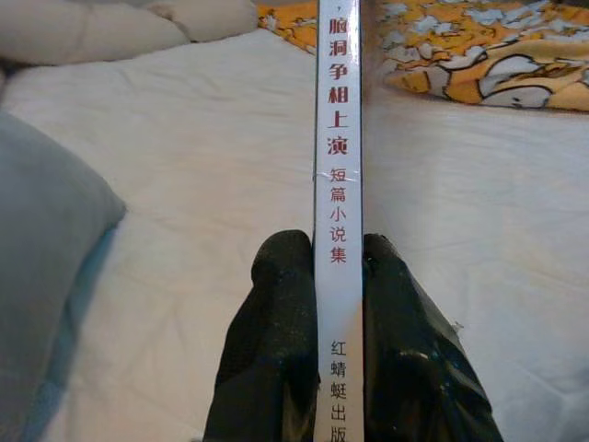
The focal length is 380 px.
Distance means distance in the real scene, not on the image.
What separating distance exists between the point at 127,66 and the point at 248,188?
0.622 meters

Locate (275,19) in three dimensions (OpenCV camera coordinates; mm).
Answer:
(-66, -622, 1146)

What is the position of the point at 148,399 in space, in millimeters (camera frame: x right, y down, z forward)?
(-112, 133, 283)

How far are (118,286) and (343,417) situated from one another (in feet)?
1.140

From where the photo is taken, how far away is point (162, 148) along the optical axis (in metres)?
0.588

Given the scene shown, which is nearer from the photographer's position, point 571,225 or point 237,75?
point 571,225

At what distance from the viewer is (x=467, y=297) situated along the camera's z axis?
0.361 metres

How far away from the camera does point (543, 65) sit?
65.6 cm

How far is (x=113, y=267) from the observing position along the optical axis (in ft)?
1.271

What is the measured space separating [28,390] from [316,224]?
269mm

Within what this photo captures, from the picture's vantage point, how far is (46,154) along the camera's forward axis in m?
0.343

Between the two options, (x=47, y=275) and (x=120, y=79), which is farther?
(x=120, y=79)

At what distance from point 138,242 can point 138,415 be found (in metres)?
0.195

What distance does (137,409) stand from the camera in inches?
10.93

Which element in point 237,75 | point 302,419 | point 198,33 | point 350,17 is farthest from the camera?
point 198,33

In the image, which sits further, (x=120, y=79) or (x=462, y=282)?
(x=120, y=79)

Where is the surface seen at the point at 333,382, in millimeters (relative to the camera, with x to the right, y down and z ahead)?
(7, 31, 74)

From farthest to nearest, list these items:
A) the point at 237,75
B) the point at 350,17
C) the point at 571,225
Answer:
1. the point at 237,75
2. the point at 571,225
3. the point at 350,17

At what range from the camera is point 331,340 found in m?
0.074

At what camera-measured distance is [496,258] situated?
0.399m

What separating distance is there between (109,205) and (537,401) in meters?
0.452

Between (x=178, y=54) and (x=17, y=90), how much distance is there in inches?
14.25

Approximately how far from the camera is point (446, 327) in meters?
0.066
